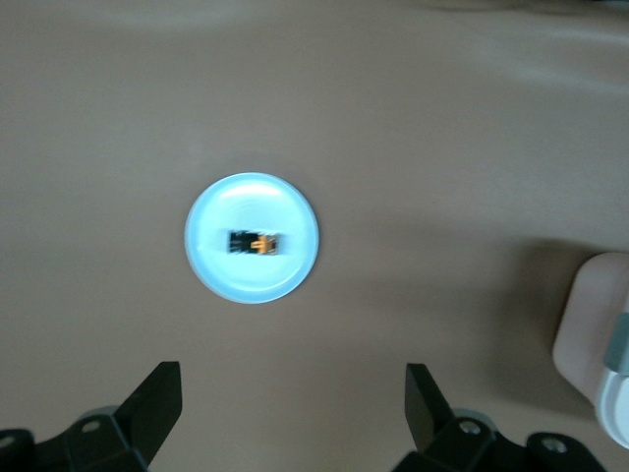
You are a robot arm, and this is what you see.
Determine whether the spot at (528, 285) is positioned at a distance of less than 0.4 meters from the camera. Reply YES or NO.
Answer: NO.
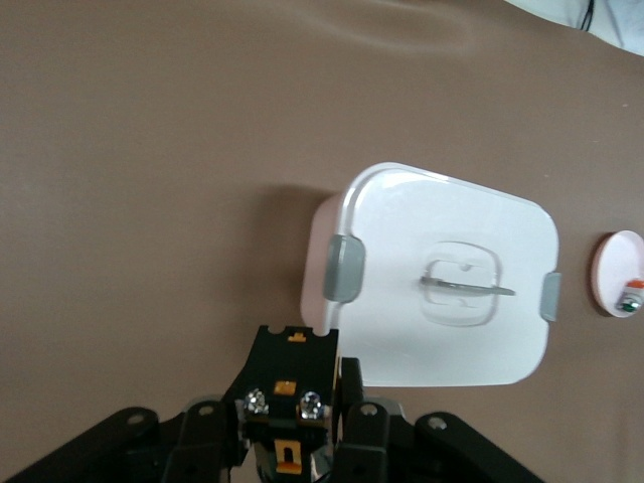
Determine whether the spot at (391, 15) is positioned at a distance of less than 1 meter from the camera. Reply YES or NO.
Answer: YES.
